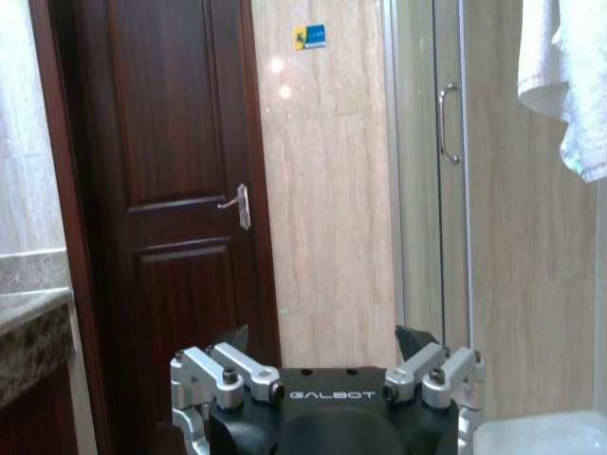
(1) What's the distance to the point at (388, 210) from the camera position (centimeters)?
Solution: Approximately 131.0 cm.
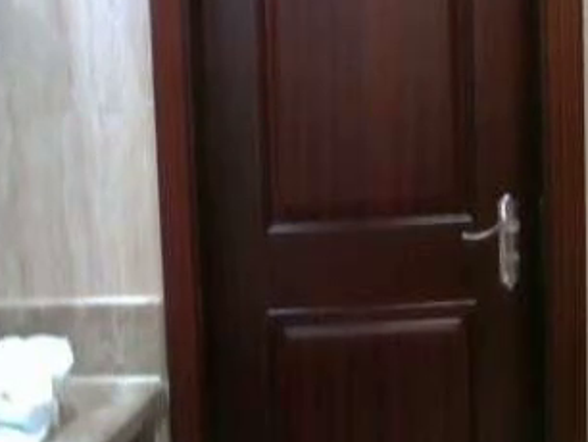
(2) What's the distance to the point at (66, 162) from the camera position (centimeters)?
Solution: Approximately 130.6 cm.
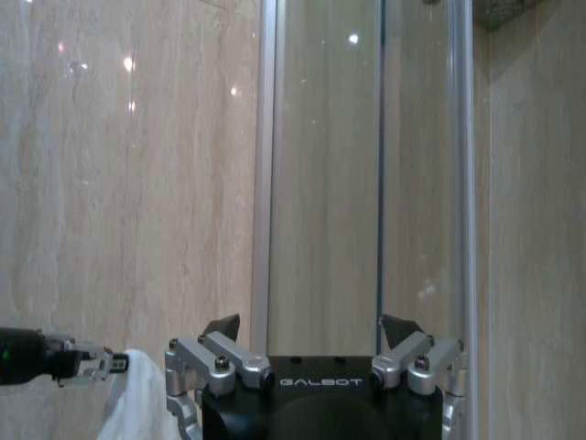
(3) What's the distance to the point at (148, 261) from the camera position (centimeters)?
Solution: Approximately 60.3 cm.
